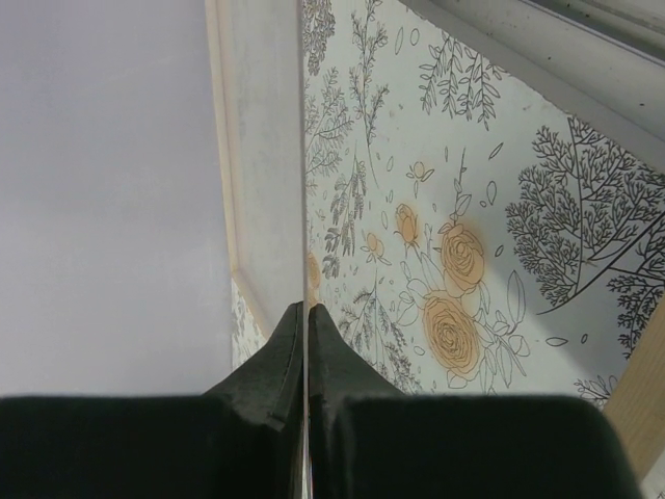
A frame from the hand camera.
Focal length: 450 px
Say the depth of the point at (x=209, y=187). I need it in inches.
I'd say 21.6 in.

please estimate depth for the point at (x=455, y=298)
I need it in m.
Estimated at 0.200 m.

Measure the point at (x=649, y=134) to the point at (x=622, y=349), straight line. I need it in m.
~0.062 m

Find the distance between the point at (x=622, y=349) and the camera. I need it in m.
About 0.134 m.

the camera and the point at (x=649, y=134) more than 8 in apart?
no

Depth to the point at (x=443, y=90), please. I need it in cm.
The camera is 18.0 cm from the point at (x=443, y=90).

